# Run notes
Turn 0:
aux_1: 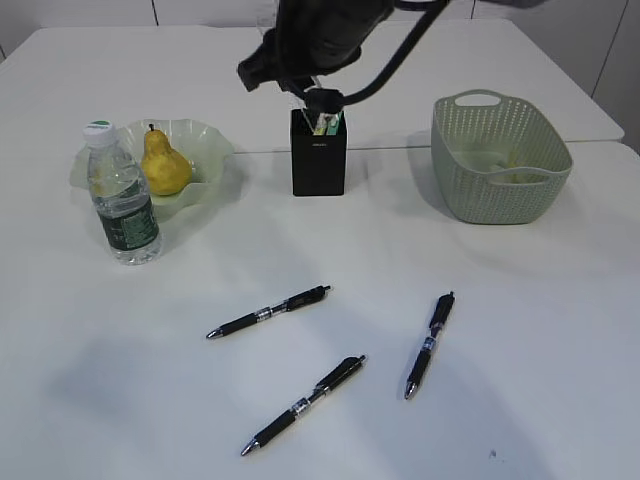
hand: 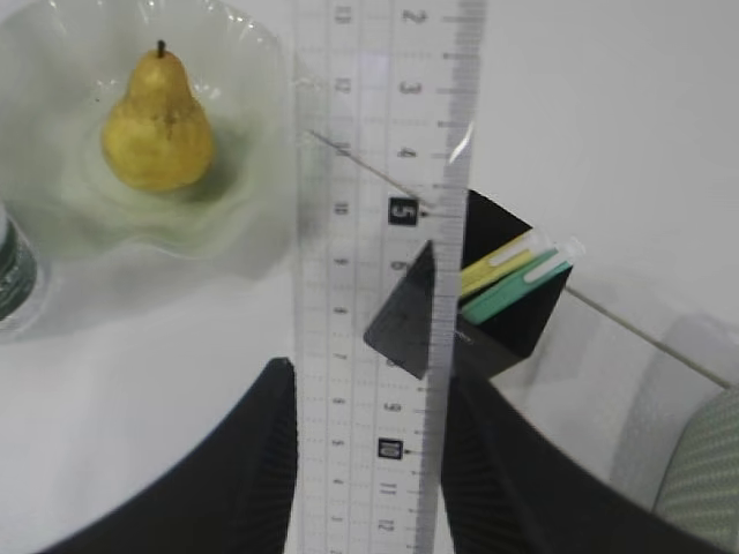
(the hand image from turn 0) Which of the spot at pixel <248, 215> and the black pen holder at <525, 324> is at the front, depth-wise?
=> black pen holder at <525, 324>
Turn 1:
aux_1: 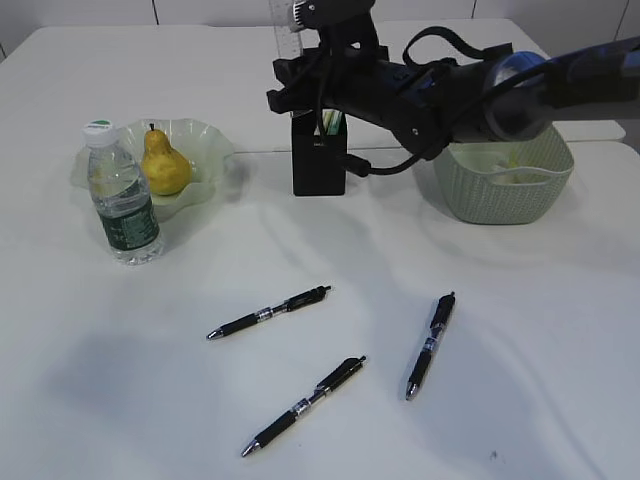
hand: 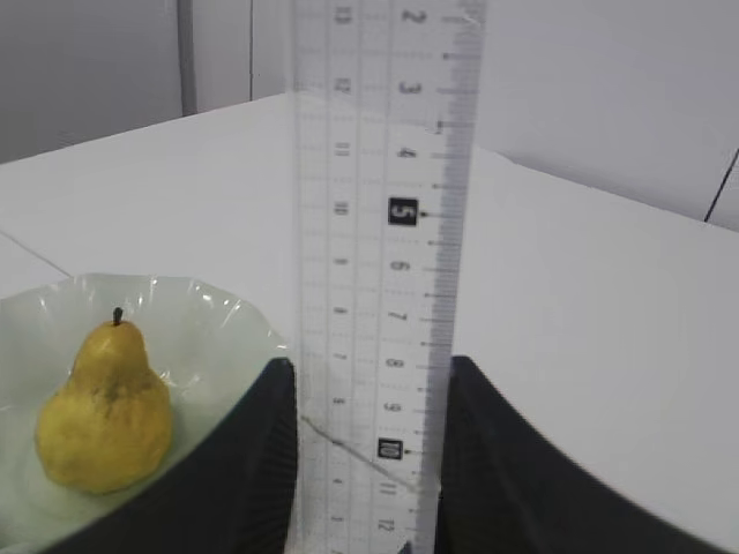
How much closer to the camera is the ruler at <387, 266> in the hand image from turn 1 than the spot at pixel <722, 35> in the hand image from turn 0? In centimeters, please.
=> 51.2
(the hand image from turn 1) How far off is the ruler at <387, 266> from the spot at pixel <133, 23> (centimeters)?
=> 113.1
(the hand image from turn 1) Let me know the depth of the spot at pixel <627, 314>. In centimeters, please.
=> 52.4
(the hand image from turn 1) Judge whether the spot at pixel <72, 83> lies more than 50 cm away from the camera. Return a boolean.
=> True
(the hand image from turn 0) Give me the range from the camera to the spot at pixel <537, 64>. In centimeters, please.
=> 52.9
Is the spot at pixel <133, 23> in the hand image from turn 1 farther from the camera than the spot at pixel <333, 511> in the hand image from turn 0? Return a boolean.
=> True
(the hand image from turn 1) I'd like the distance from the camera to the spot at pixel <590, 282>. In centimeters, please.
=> 56.7
